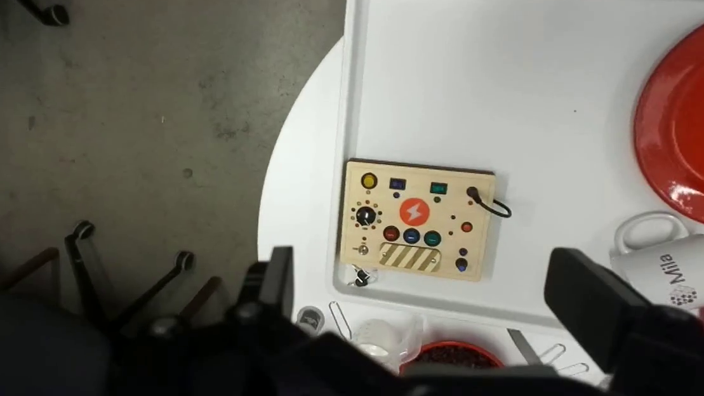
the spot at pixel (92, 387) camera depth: 130 centimetres.
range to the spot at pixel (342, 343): 10 centimetres.
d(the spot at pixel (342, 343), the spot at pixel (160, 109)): 168 centimetres.
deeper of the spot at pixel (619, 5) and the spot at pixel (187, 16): The spot at pixel (187, 16).
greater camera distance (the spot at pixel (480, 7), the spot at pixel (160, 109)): The spot at pixel (160, 109).
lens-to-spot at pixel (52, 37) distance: 162 centimetres.
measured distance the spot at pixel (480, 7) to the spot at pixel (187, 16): 120 centimetres.
